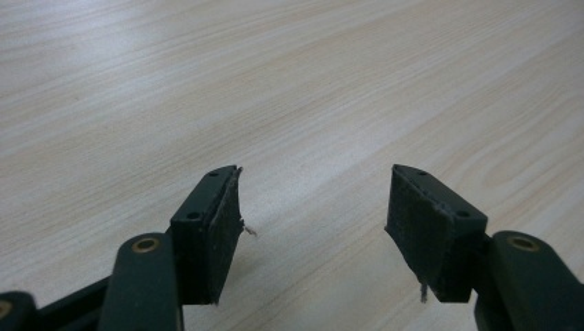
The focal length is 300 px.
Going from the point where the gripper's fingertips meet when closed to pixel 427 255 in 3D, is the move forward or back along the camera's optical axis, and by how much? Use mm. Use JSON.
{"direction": "back", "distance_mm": 35}

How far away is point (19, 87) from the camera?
0.473ft

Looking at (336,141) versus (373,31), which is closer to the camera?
(336,141)

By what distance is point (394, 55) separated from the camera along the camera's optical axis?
0.187 meters

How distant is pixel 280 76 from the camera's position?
16.7cm

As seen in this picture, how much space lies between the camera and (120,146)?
135 millimetres

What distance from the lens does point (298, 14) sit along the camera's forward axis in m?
0.196

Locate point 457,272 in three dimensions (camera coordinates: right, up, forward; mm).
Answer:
(40, -25, 71)

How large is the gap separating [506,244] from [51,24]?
0.755 ft

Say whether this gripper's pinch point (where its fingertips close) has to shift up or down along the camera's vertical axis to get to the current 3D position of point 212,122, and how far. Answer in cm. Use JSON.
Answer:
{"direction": "up", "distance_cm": 2.9}

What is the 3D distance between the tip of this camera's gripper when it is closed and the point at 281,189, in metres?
0.025

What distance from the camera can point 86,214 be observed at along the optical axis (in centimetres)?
11.9

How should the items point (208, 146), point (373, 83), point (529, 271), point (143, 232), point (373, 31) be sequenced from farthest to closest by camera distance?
point (373, 31) → point (373, 83) → point (208, 146) → point (143, 232) → point (529, 271)

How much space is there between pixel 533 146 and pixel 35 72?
10.46 inches

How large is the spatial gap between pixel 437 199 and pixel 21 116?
175 mm

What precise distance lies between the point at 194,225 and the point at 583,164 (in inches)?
7.99

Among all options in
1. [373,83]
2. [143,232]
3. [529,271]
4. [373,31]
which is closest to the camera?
[529,271]

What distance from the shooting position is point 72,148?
0.132 metres

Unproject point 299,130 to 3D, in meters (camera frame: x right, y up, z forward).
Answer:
(0.004, 0.018, 0.151)

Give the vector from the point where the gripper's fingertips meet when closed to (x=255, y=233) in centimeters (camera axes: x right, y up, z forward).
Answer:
(-2.5, -2.0, 0.9)

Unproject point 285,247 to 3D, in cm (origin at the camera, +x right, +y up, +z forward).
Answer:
(-0.3, -3.3, 12.2)

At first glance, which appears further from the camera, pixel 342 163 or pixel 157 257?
pixel 342 163

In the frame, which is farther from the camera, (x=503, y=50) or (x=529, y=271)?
(x=503, y=50)

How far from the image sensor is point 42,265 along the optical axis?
10.8 centimetres

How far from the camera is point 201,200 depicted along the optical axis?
7.4cm

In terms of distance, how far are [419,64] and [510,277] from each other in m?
0.161

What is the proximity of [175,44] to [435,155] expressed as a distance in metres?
0.155
